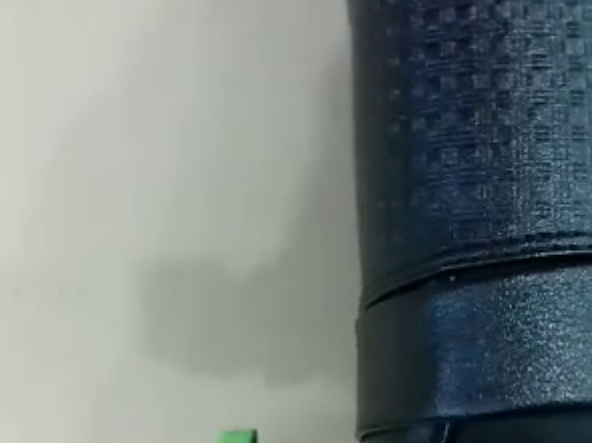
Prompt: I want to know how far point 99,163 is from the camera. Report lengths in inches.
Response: Looks like 7.0 inches.

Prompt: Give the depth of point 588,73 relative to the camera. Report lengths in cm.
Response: About 10.6 centimeters.

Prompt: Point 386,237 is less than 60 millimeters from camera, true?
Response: No.

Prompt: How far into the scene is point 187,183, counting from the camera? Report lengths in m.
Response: 0.179 meters from the camera.

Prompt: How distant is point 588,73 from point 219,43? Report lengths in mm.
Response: About 90 millimeters, straight-line.

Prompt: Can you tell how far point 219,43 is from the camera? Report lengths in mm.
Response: Maybe 168 millimeters.

